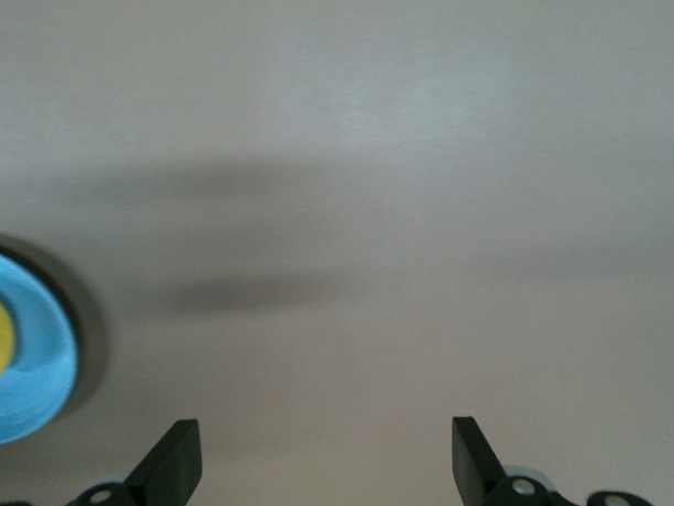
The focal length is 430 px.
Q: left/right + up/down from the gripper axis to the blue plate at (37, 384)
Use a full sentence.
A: The alignment correction needed for the blue plate at (37, 384) in the gripper frame is 29.1cm to the left and 8.0cm down.
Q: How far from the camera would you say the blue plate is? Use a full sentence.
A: Along the camera's viewing axis, the blue plate is 40.5cm out.
